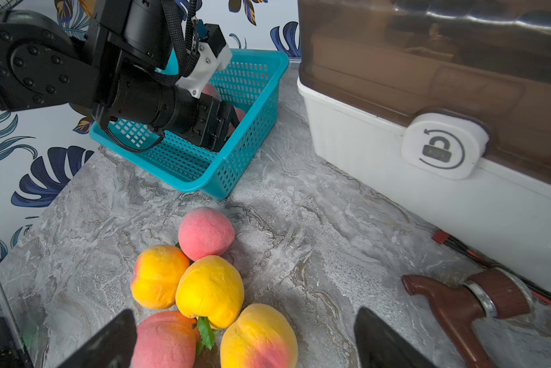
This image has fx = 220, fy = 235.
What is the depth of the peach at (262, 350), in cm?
21.7
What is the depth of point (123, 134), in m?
0.49
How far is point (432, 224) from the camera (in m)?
0.26
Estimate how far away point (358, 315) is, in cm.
9.6
